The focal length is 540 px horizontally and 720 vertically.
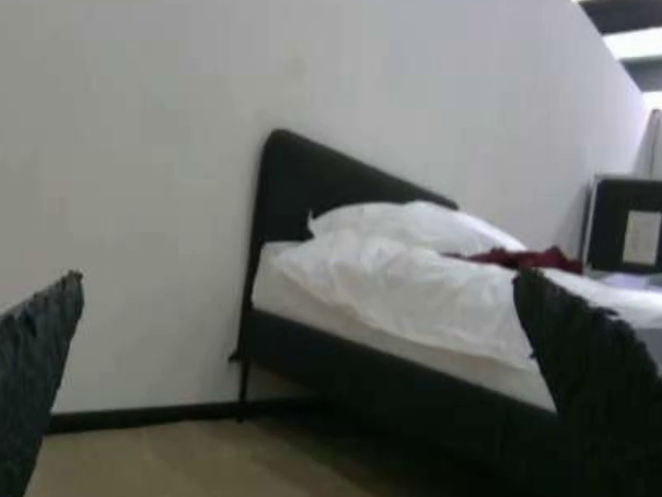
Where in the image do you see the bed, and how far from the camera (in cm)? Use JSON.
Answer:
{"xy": [410, 295], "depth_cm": 147.8}

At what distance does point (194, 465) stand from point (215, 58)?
3.138ft

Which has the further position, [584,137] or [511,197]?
[584,137]

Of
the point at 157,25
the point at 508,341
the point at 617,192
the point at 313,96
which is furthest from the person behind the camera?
the point at 617,192

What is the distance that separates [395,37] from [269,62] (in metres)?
0.728

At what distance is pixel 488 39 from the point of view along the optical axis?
297.8 cm

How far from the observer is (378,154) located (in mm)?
2394

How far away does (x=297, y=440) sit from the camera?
1.854m

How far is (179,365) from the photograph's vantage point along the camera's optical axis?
1.728 metres

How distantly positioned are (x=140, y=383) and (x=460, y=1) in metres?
2.047

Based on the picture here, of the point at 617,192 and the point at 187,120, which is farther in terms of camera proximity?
the point at 617,192

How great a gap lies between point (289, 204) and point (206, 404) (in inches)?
24.51

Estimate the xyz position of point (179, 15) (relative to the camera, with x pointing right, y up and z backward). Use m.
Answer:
(-0.461, 0.530, -1.611)

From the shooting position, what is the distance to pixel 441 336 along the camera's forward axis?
54.54 inches

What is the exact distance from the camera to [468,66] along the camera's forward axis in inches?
112.78

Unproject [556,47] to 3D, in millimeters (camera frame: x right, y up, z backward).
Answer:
(1389, 937, -3634)

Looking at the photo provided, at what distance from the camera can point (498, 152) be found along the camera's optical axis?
319.8 cm

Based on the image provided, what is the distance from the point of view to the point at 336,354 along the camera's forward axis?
1.617m
